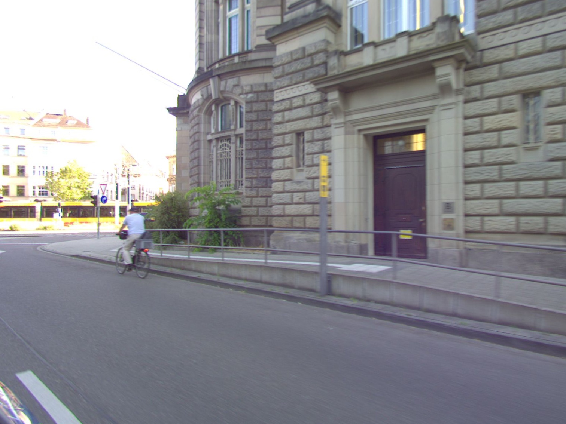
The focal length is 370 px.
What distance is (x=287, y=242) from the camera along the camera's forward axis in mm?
10927

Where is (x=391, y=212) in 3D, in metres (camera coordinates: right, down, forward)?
(2.87, 0.02, 9.70)

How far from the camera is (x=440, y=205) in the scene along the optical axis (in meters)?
8.09

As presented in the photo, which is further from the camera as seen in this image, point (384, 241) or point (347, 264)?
point (384, 241)

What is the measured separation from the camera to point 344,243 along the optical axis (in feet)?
31.1

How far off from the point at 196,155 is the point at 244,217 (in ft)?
12.4

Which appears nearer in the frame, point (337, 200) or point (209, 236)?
point (337, 200)

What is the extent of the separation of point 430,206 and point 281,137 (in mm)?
4850

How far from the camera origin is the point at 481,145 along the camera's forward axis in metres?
7.69

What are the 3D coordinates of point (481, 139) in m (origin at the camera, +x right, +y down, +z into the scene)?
(4.17, -1.48, 7.65)

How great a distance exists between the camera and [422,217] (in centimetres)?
922

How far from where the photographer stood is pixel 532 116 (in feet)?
24.1

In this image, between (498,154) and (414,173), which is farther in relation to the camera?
(414,173)

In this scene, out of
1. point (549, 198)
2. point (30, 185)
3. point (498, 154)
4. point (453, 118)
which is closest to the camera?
point (549, 198)

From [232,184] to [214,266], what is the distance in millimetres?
5953

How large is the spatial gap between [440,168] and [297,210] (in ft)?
13.6

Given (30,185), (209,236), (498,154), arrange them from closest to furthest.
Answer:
(498,154)
(209,236)
(30,185)

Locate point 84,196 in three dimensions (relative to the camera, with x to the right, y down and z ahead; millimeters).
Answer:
(-32307, -2414, 62616)

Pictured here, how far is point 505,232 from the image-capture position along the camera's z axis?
742 cm

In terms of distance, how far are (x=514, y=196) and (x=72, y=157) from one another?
74.7 m

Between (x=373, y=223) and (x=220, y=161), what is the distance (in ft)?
24.7

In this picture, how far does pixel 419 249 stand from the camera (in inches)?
363

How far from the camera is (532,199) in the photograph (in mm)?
7079
